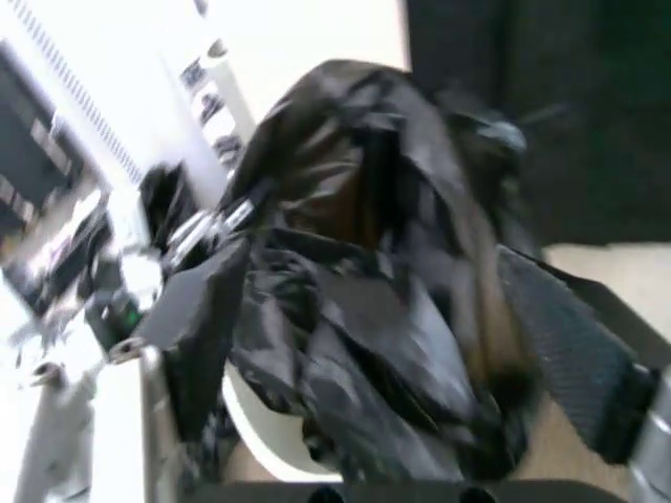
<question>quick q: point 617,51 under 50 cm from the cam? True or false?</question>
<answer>True.</answer>
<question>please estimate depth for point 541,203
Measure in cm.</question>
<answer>38.2 cm.</answer>
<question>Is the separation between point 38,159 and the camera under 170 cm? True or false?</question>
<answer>False.</answer>
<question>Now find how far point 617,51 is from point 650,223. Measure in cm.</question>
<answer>15.8 cm.</answer>
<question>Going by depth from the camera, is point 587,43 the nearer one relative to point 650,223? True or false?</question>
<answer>True.</answer>
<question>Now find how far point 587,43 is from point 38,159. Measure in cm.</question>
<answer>352.0 cm.</answer>
